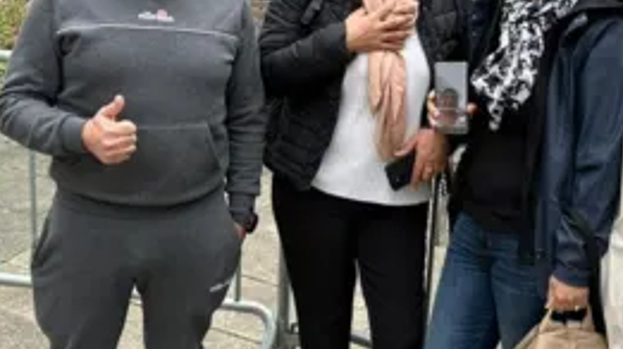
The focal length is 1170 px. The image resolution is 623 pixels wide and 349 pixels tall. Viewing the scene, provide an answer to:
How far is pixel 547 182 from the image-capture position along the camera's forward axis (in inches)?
104

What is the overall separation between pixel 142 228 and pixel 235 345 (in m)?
1.83

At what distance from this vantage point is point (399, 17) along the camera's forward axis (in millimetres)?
2872

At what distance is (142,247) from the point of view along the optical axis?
295cm

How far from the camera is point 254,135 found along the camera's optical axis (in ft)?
10.1

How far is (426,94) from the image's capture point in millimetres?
3010

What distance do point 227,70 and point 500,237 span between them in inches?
30.9

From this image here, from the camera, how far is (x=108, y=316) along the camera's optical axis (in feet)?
10.0

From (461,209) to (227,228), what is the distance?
62 cm

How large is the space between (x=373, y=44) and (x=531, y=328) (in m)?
0.80

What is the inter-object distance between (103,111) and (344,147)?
0.65 metres

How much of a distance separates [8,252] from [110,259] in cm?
304

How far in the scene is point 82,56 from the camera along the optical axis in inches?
111

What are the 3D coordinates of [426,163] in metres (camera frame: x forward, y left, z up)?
(2.94, -0.29, 0.03)

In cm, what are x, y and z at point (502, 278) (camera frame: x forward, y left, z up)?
(282, -47, -25)

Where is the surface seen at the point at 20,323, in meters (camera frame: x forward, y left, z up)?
(4.79, 1.16, -0.60)

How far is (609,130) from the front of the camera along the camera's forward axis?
2.59 metres

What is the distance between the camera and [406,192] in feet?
10.0
